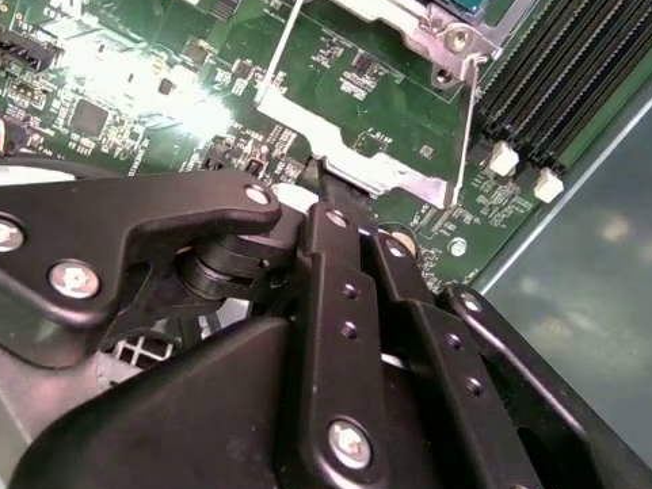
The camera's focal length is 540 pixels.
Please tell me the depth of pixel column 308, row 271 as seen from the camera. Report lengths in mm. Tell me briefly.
The z-distance from the camera to pixel column 308, row 271 is 98 mm.
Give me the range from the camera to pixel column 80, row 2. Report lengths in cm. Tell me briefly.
The depth of pixel column 80, row 2 is 16.4 cm.
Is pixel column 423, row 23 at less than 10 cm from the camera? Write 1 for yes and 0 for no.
0
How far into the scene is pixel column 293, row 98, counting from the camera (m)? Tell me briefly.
The estimated depth of pixel column 293, row 98 from the camera is 0.185 m.
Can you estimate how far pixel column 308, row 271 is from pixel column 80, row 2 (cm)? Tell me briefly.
The distance from pixel column 80, row 2 to pixel column 308, row 271 is 13.0 cm.
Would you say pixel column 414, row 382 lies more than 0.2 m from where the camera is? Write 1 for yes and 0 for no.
0
